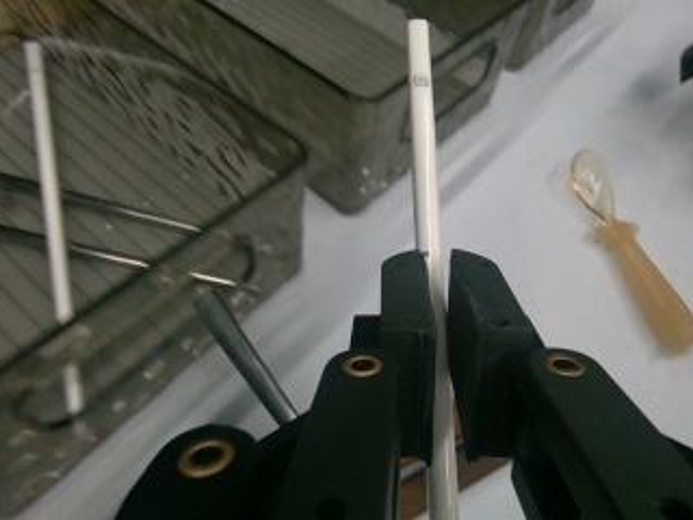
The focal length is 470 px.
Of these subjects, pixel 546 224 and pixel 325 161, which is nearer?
pixel 325 161

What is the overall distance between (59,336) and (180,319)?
47 millimetres

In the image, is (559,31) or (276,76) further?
(559,31)

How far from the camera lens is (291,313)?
219mm

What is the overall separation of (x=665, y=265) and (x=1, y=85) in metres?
0.395

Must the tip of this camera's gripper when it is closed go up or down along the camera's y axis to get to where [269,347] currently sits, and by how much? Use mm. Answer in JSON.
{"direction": "down", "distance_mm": 32}

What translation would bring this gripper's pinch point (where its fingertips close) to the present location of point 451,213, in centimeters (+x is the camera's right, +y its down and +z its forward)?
(3.8, -3.3, 14.9)

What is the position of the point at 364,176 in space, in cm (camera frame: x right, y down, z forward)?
(1.0, -4.1, 23.0)

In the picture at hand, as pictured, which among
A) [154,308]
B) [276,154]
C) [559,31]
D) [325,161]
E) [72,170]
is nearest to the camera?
[154,308]

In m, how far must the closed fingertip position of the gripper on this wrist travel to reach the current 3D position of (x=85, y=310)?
0.094

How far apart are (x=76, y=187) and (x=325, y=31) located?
203 millimetres

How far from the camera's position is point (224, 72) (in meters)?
0.245

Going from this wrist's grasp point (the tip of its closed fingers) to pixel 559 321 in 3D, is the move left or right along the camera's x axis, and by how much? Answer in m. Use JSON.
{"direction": "right", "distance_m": 0.086}

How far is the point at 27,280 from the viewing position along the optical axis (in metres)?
0.218

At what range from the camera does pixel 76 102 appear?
0.283m

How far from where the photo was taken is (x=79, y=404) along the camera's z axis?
15.8 cm

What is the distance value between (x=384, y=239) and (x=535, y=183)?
108 millimetres

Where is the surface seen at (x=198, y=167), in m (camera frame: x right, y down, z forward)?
(-0.076, -0.048, 0.251)

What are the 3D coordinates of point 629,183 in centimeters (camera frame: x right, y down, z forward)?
(18.3, -5.0, 28.6)

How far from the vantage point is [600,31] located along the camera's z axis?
1.267 feet

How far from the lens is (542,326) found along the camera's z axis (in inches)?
8.79

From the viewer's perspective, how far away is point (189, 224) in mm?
240

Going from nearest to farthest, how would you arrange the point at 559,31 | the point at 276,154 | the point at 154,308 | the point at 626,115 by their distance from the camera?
the point at 154,308
the point at 276,154
the point at 626,115
the point at 559,31

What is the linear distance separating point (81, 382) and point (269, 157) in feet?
0.337

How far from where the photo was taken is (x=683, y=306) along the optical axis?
0.218 meters

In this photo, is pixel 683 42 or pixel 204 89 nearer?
pixel 204 89

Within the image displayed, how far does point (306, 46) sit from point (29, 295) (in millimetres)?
232
